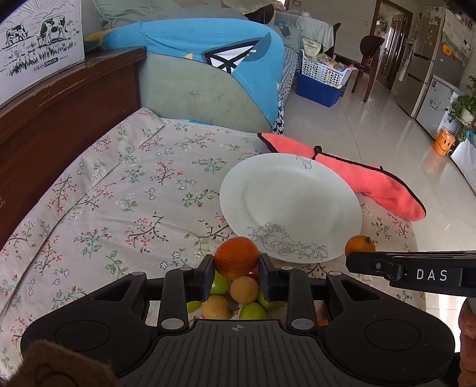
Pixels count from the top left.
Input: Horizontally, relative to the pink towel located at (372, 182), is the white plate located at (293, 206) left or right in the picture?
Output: left
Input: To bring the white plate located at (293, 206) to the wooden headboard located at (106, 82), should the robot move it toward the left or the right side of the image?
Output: left
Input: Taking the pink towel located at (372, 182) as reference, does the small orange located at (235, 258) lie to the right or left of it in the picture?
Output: left
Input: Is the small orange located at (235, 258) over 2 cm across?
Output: yes
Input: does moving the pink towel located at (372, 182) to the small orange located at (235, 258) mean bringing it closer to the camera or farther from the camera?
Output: closer
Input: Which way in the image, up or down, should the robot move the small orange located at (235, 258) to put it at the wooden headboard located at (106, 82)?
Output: up
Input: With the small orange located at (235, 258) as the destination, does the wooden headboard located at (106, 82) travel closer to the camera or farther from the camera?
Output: closer
